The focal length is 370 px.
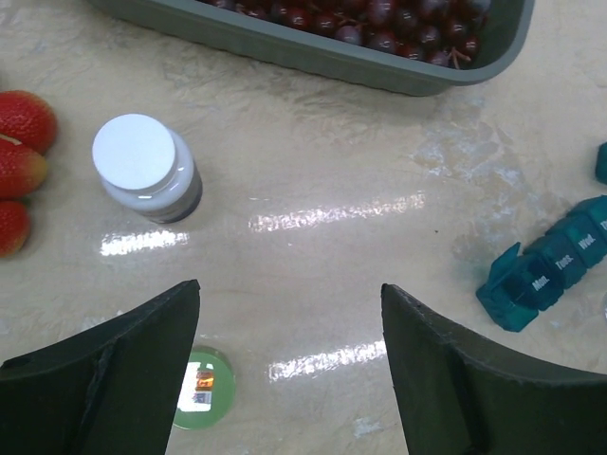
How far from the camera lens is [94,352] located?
3.10 inches

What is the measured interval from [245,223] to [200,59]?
5.14 inches

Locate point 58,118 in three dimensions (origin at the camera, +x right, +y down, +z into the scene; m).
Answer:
(-0.176, -0.078, 0.256)

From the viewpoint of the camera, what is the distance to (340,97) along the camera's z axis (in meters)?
0.297

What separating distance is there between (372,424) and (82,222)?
0.829 ft

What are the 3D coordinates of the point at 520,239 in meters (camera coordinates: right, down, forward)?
(0.180, 0.008, 0.313)

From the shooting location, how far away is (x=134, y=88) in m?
0.268

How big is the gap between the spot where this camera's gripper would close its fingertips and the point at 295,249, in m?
0.129

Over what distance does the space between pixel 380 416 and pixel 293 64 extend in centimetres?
27.3

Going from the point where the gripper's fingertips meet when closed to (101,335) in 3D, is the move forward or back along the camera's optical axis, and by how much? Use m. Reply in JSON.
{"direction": "back", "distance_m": 0.058}

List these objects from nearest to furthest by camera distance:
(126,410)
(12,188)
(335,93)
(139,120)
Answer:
1. (126,410)
2. (139,120)
3. (12,188)
4. (335,93)

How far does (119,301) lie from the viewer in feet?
0.821

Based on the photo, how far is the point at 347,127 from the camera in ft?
0.969

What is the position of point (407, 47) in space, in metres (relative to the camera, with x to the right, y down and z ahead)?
(0.069, -0.128, 0.257)

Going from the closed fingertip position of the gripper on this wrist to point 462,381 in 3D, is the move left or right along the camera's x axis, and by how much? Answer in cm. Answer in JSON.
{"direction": "right", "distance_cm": 3.8}

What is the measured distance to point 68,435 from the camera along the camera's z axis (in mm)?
67

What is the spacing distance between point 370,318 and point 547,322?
15.8 cm

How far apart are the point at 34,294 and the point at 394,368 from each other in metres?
0.240

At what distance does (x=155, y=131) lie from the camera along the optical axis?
0.182 metres

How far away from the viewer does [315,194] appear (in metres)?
0.284

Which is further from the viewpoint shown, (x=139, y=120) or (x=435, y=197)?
(x=435, y=197)

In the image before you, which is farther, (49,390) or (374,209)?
(374,209)

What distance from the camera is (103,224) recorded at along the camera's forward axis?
0.254 meters

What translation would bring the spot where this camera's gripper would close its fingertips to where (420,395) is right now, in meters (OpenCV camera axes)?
(0.037, 0.019, -0.052)

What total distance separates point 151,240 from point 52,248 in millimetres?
63

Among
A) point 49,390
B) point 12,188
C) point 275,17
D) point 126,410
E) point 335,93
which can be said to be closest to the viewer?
point 49,390
